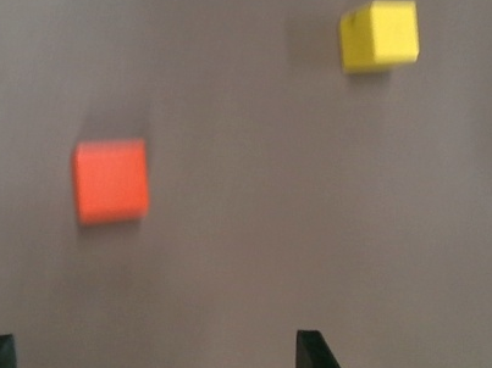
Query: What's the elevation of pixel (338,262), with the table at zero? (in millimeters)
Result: 0
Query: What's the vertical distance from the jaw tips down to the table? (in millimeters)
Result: 224
